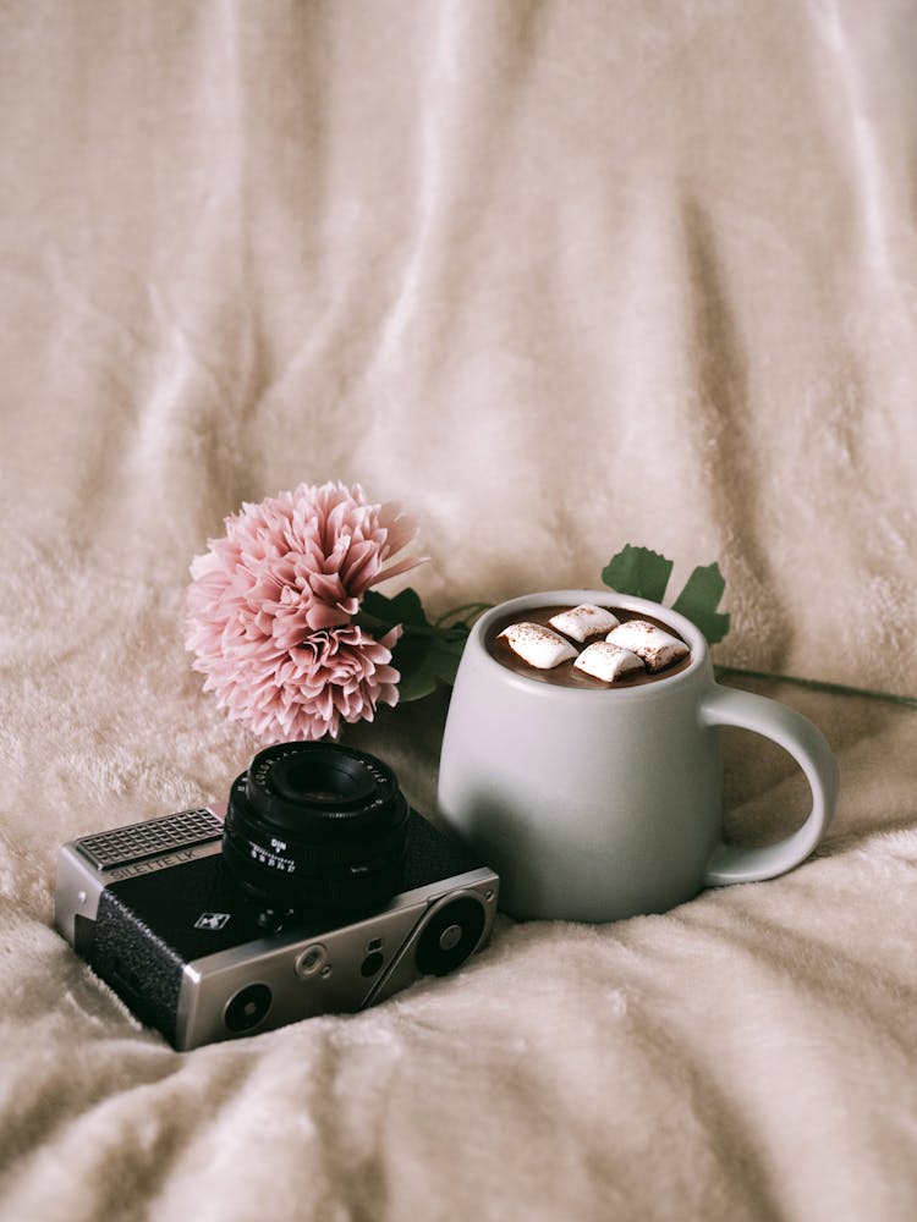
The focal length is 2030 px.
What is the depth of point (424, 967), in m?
0.626
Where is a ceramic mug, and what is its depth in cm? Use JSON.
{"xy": [611, 777], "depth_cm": 63.6}
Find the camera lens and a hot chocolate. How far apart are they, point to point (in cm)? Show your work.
Camera lens: pixel (316, 826), depth ≈ 59.7 cm
Hot chocolate: pixel (604, 664), depth ≈ 64.4 cm
Offset across the image ≈ 10.0 cm
Depth offset = 64.4 − 59.7 = 4.7 cm
Straight-line distance = √(offset across the image² + depth offset²) = √(10.0² + 4.7²) = 11.0 cm
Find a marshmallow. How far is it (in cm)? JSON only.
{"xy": [538, 645], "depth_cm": 65.7}
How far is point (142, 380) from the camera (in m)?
0.843
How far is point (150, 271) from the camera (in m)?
0.841
